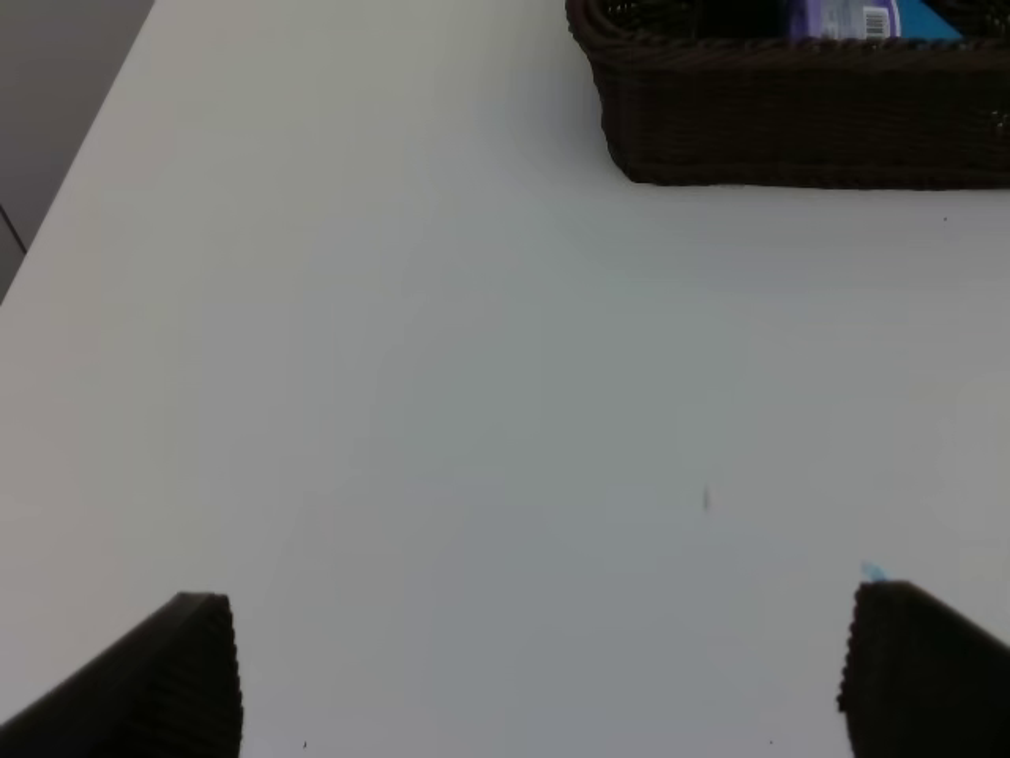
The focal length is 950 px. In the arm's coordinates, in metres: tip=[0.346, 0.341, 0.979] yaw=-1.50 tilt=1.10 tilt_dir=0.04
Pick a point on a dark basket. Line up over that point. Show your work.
Dark basket: pixel (789, 119)
Where the gripper would land: below the picture
Gap right in the picture ≈ 0.145 m
Gap up in the picture ≈ 0.348 m
Picture right, in the arm's axes = (cos(yaw), sin(yaw)) = (cos(-1.50), sin(-1.50)) = (0.071, -0.997)
Picture up, in the arm's axes = (-sin(yaw), cos(yaw)) = (0.997, 0.071)
Move = gap right * picture right + gap up * picture up = 0.145 * (0.071, -0.997) + 0.348 * (0.997, 0.071) = (0.357, -0.120) m
Target = tip + move = (0.346, 0.341) + (0.357, -0.120) = (0.703, 0.221) m
Length of the move = sqrt(0.357^2 + (-0.120)^2) = 0.377 m
Lined up before the move (within 0.02 m)? 0.377 >= 0.02, so no
